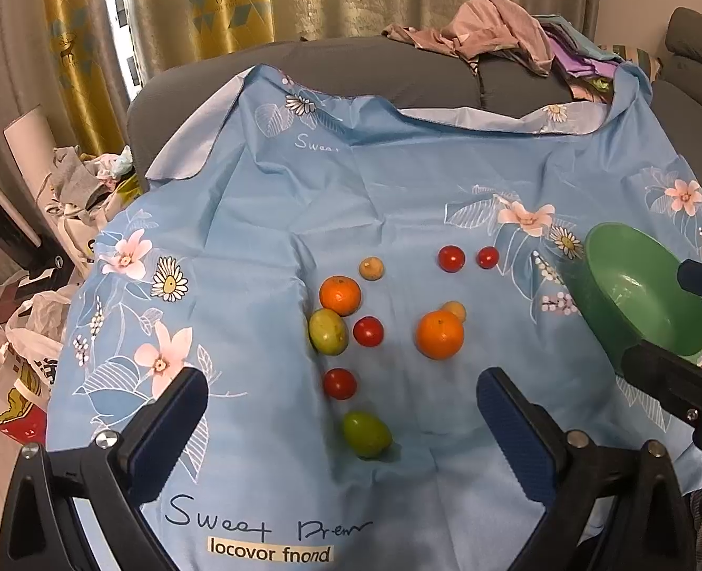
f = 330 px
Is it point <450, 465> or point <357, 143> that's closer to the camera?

Point <450, 465>.

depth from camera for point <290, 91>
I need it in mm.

496 mm.

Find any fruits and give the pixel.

<440, 335>

